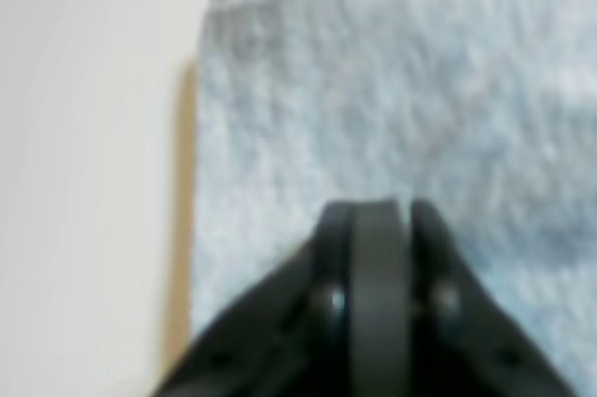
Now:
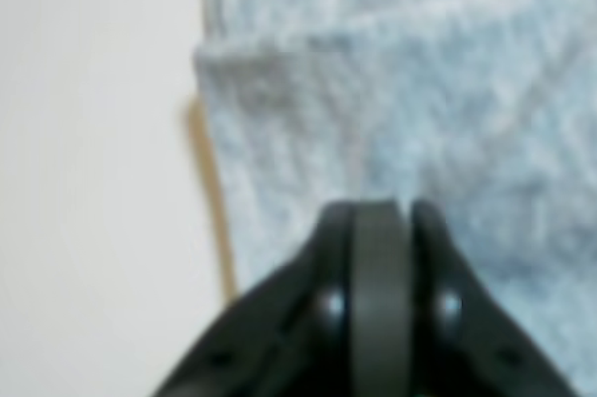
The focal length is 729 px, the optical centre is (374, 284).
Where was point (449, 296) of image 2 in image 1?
on the gripper
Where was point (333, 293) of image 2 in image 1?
on the gripper
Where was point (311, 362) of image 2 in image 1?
on the gripper
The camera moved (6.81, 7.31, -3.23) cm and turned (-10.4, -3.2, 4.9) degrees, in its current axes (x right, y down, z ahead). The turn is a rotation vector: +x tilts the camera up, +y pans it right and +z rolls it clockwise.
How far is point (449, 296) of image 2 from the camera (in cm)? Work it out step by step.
Match in image 1: it moves with the camera, so can't triangulate
Depth by eye ≈ 9.8 cm
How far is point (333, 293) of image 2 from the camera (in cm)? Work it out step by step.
Match in image 1: it moves with the camera, so can't triangulate
Depth by eye ≈ 9.9 cm
